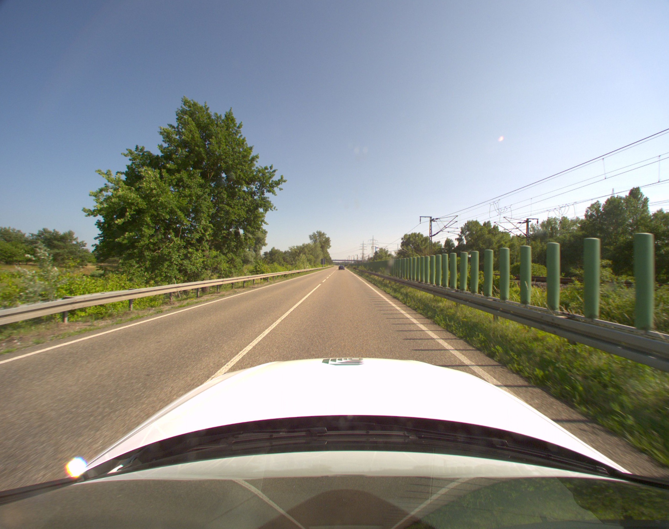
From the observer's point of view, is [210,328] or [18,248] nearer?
[210,328]

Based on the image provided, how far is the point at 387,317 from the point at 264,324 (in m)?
3.33

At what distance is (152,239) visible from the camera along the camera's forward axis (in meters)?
12.7

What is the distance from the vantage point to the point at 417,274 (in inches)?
490

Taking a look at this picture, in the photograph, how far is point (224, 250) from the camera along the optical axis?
766 inches

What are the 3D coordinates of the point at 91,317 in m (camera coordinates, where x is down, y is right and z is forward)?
(1.66, -7.62, 7.70)

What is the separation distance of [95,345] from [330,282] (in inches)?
713

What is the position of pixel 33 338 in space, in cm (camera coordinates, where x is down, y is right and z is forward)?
(159, -653, 535)

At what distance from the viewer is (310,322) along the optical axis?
6.56 m

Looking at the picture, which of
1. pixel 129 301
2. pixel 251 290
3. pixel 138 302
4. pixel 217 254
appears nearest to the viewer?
pixel 129 301

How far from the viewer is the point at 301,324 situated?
250 inches

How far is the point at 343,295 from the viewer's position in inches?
484

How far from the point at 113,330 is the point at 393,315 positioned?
22.9ft

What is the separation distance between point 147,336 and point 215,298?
21.0ft

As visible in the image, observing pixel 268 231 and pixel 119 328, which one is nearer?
pixel 119 328

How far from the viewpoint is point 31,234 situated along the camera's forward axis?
261 ft

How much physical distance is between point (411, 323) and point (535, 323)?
2605 mm

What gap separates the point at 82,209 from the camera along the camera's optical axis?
44.2 feet

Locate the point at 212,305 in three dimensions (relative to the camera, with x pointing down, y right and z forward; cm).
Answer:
(160, -486, 962)

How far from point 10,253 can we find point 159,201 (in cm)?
9928

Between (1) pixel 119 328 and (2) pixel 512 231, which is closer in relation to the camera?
(1) pixel 119 328

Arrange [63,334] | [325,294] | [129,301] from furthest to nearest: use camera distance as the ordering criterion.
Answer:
[325,294] > [129,301] > [63,334]

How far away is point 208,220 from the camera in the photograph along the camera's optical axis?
1592 cm
